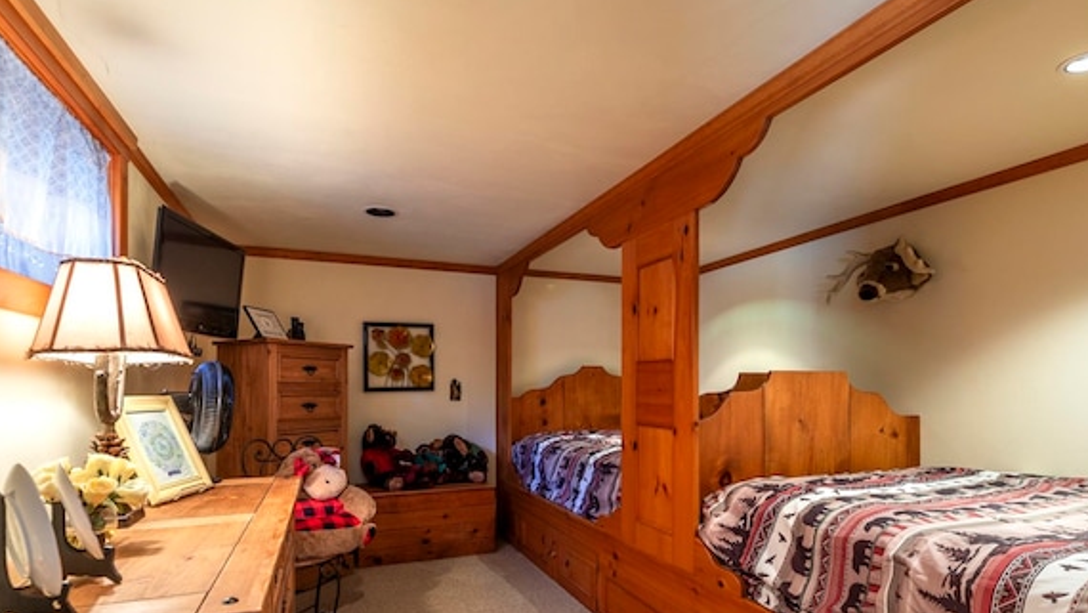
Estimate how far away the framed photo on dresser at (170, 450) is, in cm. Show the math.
Edge pixels: (131, 395), (179, 499)
Physical size ≈ 34.6 cm
Size in the image = sqrt((179 - 131)^2 + (499 - 395)^2) = 115 px
Focal length ≈ 550 px
Distance from the camera = focal length * physical size / size in the image = 550 * 34.6 / 115 = 165.5 cm
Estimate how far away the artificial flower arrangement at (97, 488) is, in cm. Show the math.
Edge pixels: (40, 493), (148, 493)
Physical size ≈ 21.5 cm
Size in the image = 148 - 40 = 108 px
Distance from the camera = focal length * physical size / size in the image = 550 * 21.5 / 108 = 109.5 cm
